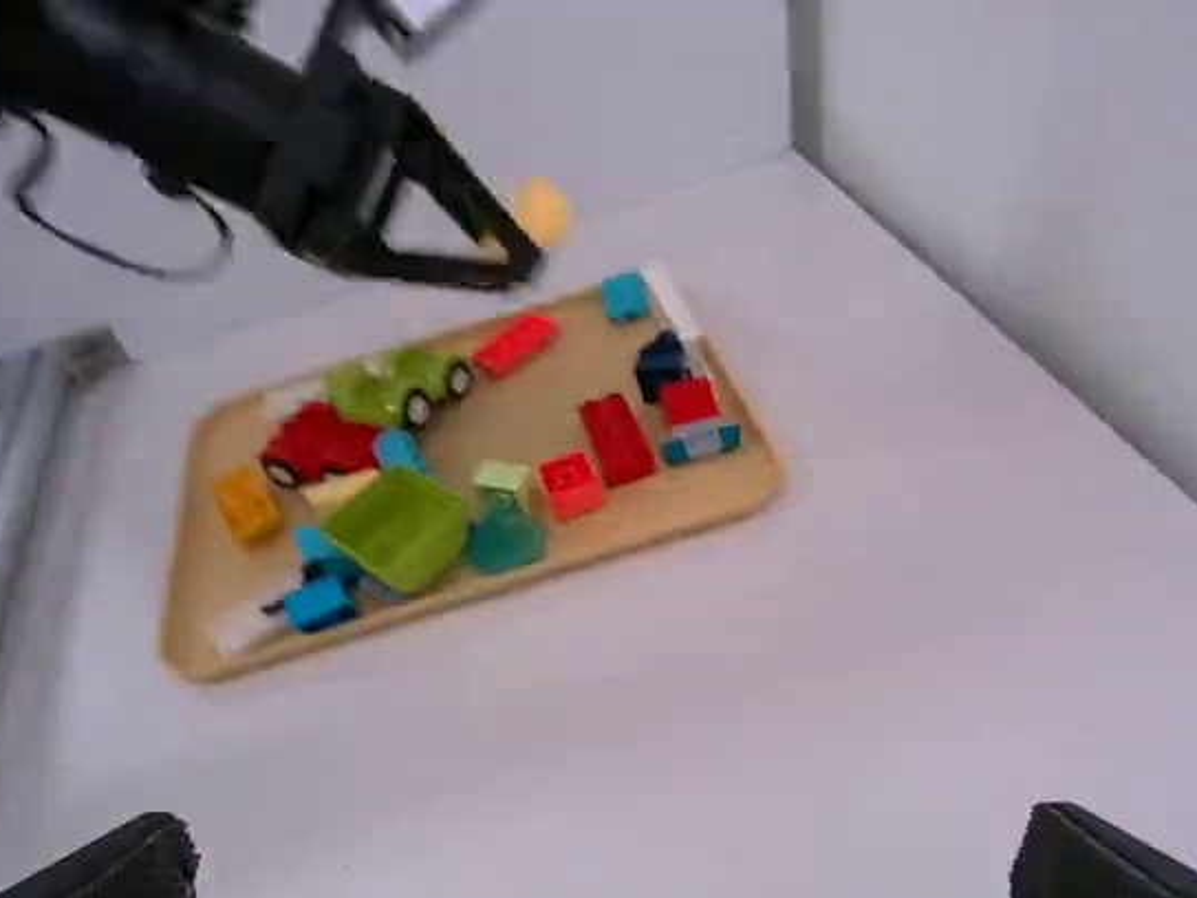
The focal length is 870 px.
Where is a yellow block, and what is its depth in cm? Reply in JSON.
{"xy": [245, 506], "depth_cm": 55.4}
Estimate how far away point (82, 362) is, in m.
0.725
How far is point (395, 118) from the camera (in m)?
0.307
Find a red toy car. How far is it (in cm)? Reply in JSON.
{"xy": [316, 446], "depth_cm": 57.1}
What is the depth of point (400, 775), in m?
0.428
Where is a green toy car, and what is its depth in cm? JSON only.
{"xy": [417, 376], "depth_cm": 59.3}
